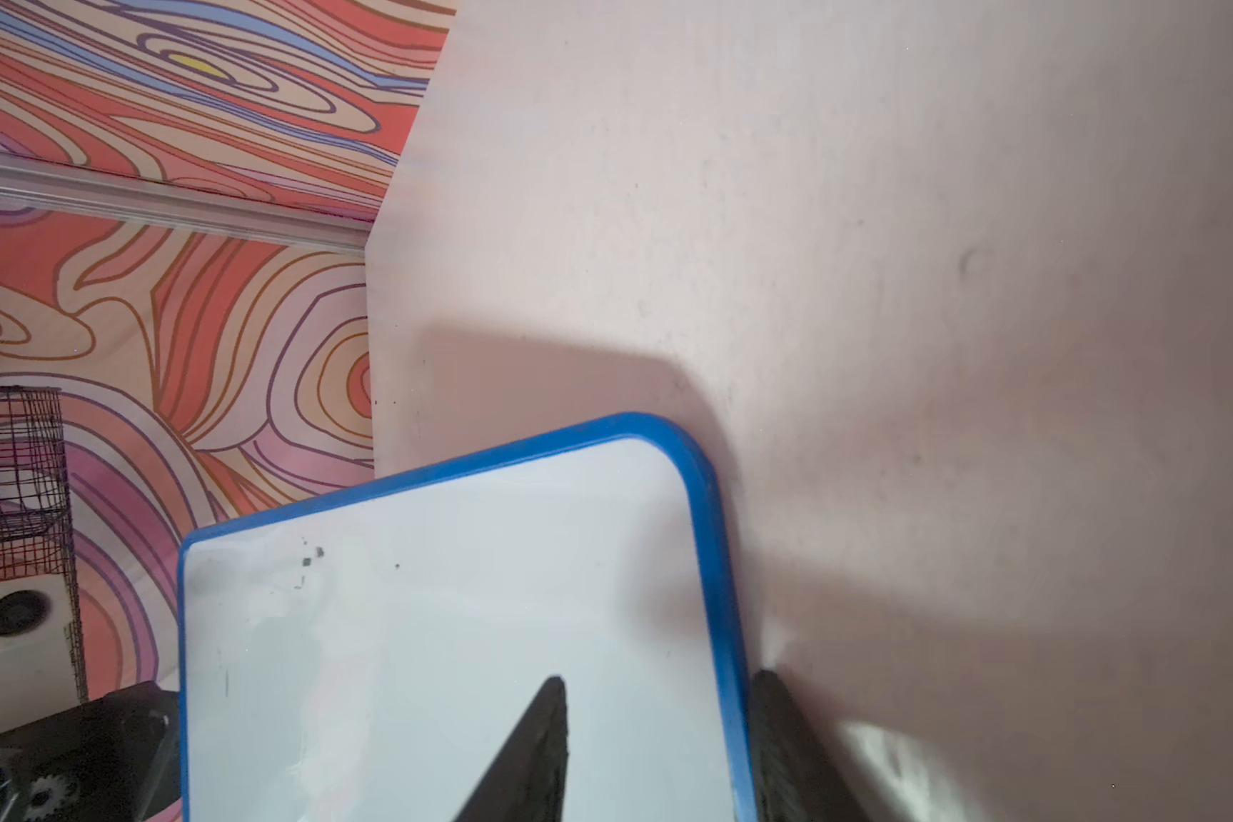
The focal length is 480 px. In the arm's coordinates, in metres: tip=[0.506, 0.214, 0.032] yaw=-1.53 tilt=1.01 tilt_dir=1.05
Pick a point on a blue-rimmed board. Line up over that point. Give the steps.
Blue-rimmed board: pixel (388, 608)
Going straight down, the gripper lands at: (732, 675)
Error right in the picture ≈ -0.155 m
Error up in the picture ≈ -0.020 m (measured in the arm's xy plane; from this camera angle, the point appears above the landing spot)
Picture right, in the arm's axes = (cos(yaw), sin(yaw)) = (cos(-1.53), sin(-1.53)) = (0.041, -0.999)
Picture up, in the arm's axes = (-sin(yaw), cos(yaw)) = (0.999, 0.041)
Move = error right × picture right + error up × picture up = -0.155 × (0.041, -0.999) + (-0.020) × (0.999, 0.041) = (-0.026, 0.154) m
Target = tip + move = (0.506, 0.214) + (-0.026, 0.154) = (0.480, 0.368) m
Distance to move = √((-0.026)² + 0.154²) = 0.156 m
Lined up to begin with (within 0.02 m)? 0.156 ≥ 0.02, so no
